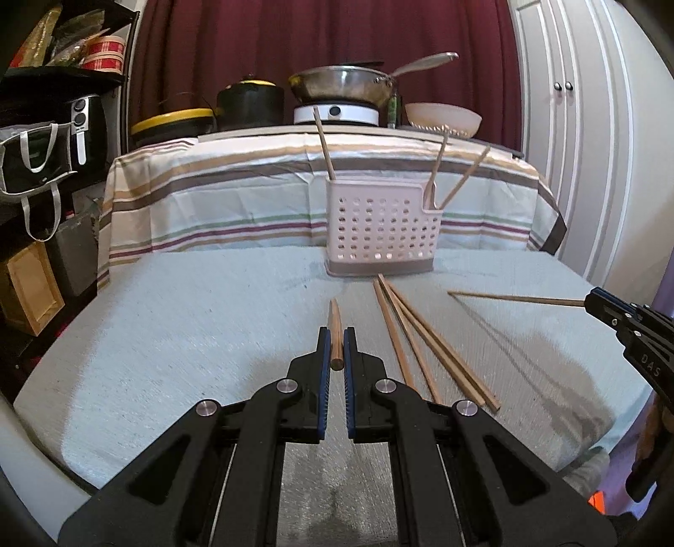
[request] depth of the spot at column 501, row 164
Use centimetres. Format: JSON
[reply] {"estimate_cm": 53.1}
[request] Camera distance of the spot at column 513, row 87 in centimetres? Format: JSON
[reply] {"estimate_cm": 70.6}
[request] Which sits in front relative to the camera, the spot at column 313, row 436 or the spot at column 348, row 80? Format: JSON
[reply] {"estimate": "spot at column 313, row 436"}
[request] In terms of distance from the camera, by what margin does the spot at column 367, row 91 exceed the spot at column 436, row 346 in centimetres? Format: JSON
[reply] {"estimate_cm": 30.6}
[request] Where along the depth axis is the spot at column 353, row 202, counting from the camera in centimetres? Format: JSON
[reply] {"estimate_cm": 35.7}
